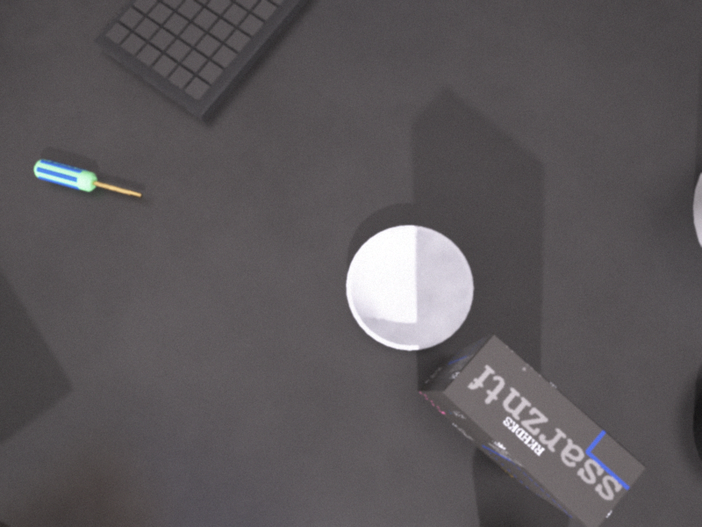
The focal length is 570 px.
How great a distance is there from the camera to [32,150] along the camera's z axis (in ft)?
1.66

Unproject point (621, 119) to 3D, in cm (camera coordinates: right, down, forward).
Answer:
(23.1, -12.3, 48.3)

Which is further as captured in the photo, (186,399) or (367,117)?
(367,117)

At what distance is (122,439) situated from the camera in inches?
17.55

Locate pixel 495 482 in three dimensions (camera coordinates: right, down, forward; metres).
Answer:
(0.108, 0.164, 0.424)

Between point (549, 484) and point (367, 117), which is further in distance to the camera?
point (367, 117)

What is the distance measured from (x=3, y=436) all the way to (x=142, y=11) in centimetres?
38.2

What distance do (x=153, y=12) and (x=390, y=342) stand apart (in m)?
0.36

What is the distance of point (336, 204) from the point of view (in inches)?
18.87

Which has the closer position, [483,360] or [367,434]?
[483,360]

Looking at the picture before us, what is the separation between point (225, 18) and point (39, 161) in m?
0.20

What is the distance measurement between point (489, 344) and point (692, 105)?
0.35 meters

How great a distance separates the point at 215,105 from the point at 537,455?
15.32 inches

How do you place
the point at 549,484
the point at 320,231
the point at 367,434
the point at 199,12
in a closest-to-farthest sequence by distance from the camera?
the point at 549,484
the point at 367,434
the point at 320,231
the point at 199,12

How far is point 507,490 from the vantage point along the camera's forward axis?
423 mm

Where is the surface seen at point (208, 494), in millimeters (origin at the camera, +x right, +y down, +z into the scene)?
(-109, 177, 433)

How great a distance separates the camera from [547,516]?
0.42m

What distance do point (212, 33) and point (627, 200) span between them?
385mm

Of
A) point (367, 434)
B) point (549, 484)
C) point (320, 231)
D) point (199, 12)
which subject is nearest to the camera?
point (549, 484)

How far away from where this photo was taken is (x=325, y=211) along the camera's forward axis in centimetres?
47.9

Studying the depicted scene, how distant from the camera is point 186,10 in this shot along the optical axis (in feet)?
1.67

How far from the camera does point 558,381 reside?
438 millimetres

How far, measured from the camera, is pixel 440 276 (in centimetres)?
45.6
